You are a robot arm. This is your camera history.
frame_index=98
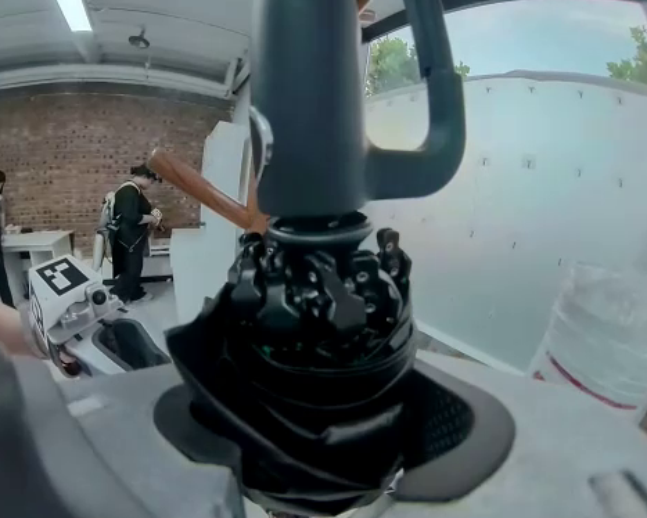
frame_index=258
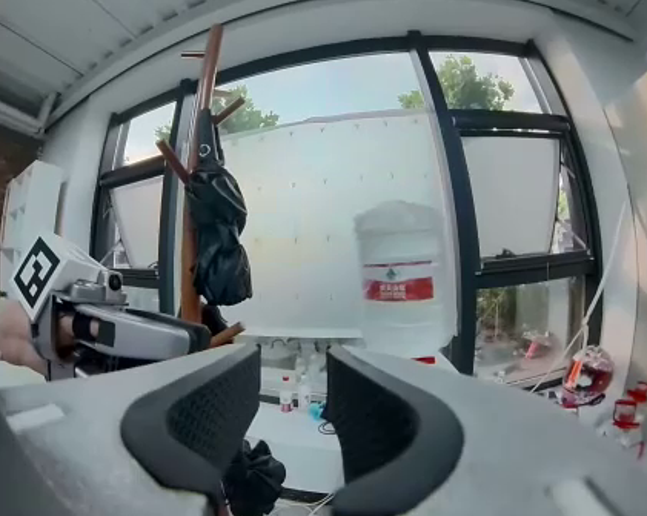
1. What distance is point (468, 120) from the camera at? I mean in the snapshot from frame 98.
67.1 centimetres
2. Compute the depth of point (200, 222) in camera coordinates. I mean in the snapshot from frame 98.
249.3 centimetres
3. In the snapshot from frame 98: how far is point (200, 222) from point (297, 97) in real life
294.2 centimetres
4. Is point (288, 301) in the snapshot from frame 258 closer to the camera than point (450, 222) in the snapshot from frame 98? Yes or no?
No
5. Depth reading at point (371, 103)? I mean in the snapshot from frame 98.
106.9 centimetres
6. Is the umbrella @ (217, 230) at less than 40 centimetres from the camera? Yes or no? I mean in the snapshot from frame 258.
Yes
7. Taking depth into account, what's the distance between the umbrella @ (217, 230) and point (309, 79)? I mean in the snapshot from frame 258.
143.6 centimetres
